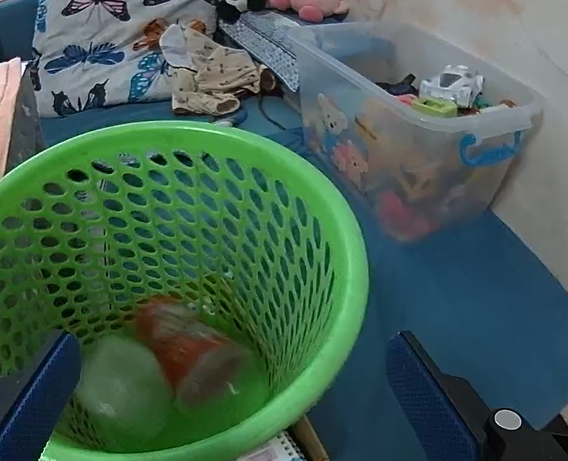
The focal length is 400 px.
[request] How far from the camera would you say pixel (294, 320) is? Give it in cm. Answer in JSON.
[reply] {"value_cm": 32.3}
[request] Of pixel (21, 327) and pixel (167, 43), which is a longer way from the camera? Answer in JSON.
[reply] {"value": "pixel (167, 43)"}
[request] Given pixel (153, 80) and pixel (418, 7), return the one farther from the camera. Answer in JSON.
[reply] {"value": "pixel (153, 80)"}
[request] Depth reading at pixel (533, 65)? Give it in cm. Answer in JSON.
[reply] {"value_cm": 55.9}
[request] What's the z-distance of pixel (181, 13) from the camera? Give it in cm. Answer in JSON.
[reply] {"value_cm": 108.1}
